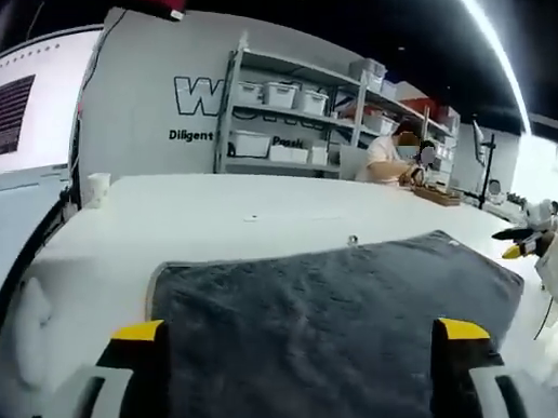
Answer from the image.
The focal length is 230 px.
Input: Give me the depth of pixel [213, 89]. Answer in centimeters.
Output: About 234.1 centimeters from the camera.
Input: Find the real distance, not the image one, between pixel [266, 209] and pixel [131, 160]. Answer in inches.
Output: Roughly 91.7 inches.
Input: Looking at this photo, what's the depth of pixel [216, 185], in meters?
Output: Approximately 0.838 meters.
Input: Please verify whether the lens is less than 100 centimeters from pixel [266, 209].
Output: yes
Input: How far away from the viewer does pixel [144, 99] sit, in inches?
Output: Somewhere near 79.7 inches.
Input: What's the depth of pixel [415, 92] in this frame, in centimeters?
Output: Estimated at 357.7 centimeters.
